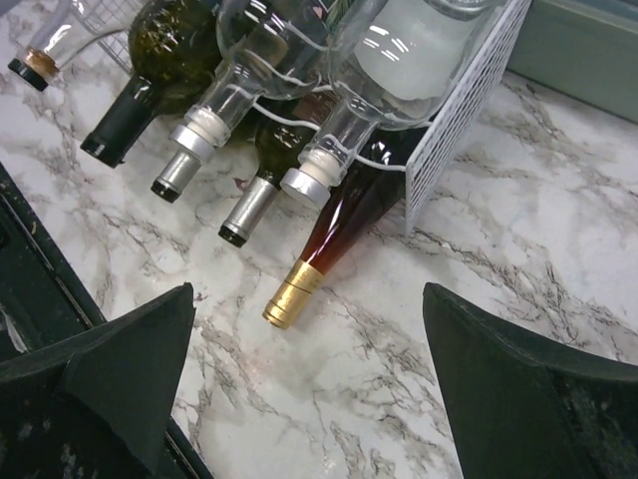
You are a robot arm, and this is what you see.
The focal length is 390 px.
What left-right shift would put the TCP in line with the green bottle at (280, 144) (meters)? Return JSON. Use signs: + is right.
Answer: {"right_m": -0.033}
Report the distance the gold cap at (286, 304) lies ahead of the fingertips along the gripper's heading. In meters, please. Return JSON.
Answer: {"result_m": 0.103}
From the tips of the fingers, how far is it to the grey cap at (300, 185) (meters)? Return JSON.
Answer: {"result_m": 0.115}
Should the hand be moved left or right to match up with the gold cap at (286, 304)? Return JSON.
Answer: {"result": "left"}
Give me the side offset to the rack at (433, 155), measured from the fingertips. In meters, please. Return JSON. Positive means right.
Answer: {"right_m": 0.091}
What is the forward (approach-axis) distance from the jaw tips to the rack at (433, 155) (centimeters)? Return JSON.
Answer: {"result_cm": 16.0}
